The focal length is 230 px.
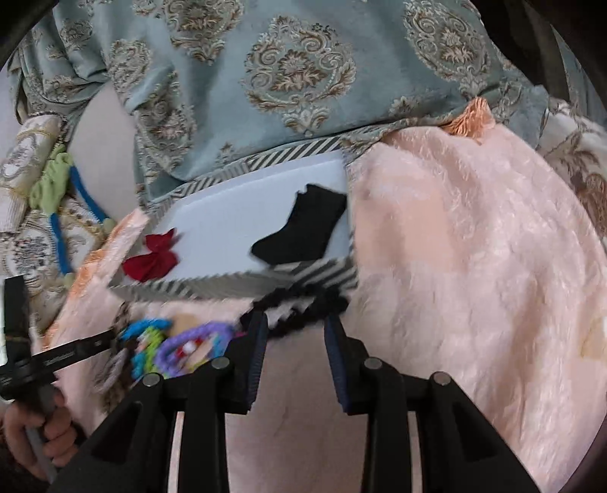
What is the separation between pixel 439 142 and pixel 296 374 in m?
0.283

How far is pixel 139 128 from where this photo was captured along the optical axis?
0.386 metres

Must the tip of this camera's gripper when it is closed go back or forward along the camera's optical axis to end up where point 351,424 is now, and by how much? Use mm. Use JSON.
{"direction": "back", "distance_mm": 31}

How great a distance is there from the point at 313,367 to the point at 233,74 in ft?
1.585

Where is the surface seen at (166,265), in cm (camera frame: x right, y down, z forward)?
(-16.5, 0.8, 27.1)

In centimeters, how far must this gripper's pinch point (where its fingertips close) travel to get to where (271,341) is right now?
3.9

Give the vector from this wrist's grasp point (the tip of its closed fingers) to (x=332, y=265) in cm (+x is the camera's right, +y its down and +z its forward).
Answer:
(2.4, -3.3, 1.9)

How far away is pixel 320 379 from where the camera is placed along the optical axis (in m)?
0.126

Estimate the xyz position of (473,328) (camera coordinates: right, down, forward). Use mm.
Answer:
(108, 42, 104)

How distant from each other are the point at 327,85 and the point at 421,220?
0.952ft

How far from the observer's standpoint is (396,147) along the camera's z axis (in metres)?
0.275

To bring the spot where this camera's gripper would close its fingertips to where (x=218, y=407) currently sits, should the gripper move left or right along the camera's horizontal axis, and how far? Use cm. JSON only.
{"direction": "left", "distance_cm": 2.4}

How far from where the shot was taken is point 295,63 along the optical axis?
297mm

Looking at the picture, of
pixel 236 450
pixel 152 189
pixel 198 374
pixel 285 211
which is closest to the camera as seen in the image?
pixel 198 374

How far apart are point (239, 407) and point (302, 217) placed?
0.157 metres

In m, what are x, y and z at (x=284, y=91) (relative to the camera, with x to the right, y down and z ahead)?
(-0.016, -0.293, 0.329)

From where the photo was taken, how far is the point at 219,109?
374 millimetres

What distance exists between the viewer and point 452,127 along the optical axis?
0.836 feet

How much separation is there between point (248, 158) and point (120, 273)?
292mm

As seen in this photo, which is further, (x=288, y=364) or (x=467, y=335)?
(x=288, y=364)

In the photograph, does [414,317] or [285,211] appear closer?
[414,317]

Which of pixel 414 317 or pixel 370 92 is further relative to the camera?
pixel 370 92

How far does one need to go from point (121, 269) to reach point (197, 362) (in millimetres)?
231

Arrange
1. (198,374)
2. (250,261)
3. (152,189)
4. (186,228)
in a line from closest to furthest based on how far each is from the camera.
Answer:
(198,374) < (250,261) < (186,228) < (152,189)

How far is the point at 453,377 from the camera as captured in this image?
92 mm

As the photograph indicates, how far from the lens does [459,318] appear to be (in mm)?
113

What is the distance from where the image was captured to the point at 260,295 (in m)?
0.189
